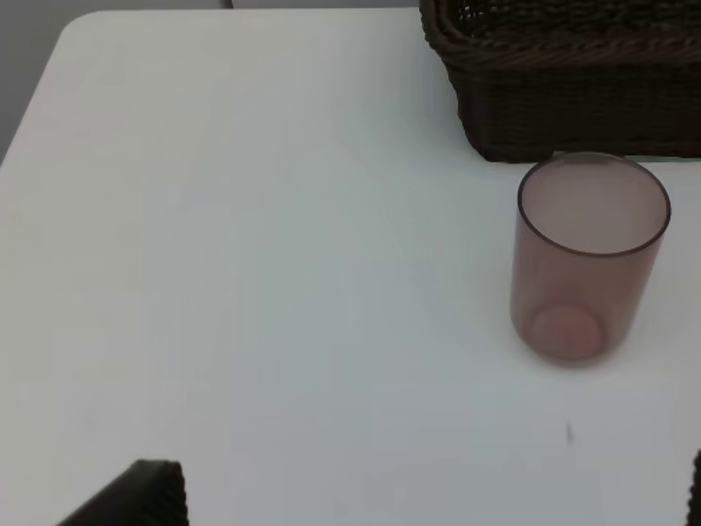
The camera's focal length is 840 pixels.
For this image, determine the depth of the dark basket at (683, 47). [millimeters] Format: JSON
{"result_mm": 453}
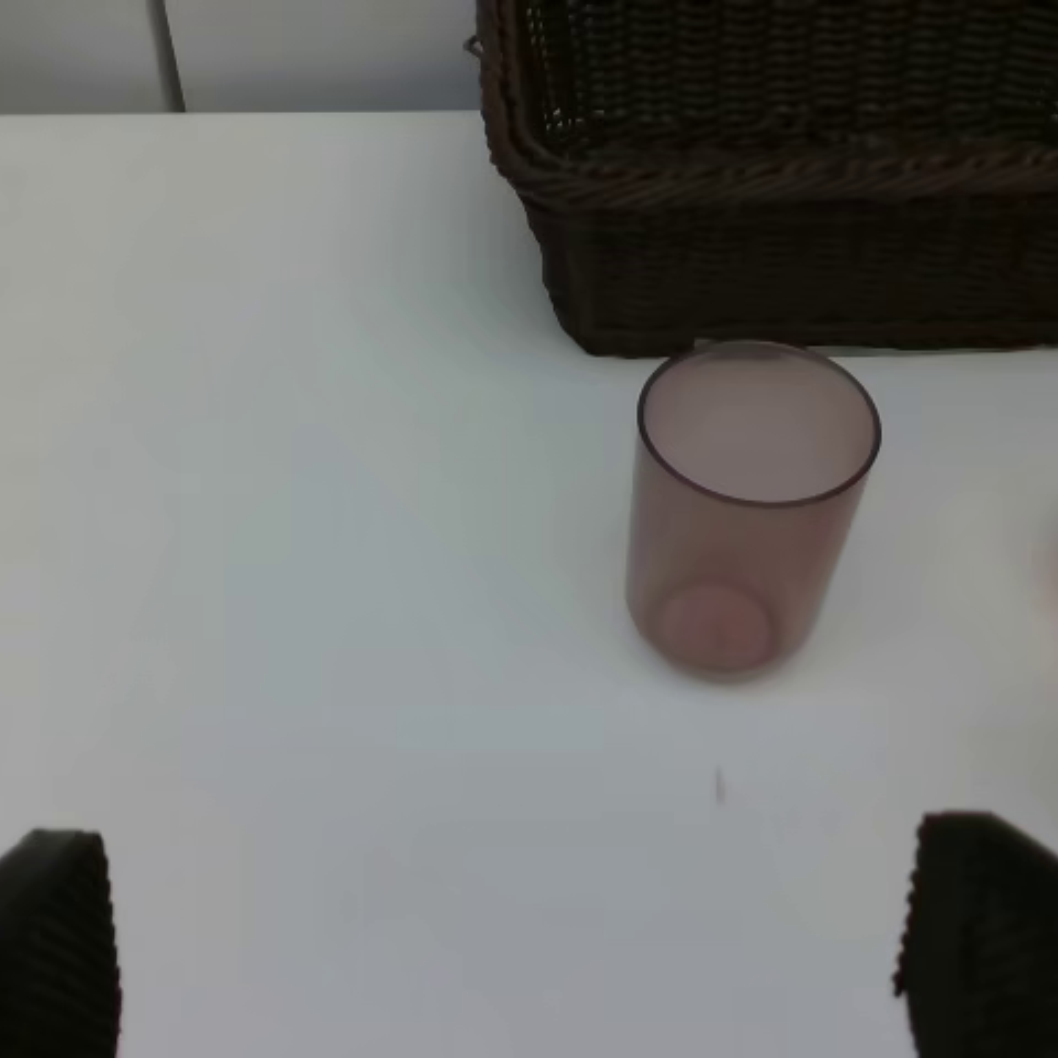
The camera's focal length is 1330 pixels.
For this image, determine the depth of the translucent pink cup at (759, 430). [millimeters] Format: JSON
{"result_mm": 406}
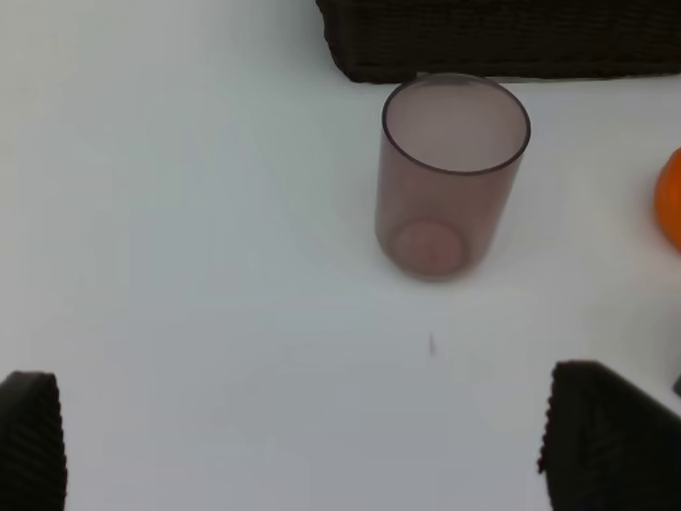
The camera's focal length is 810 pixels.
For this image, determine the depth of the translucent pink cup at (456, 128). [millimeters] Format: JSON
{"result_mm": 406}
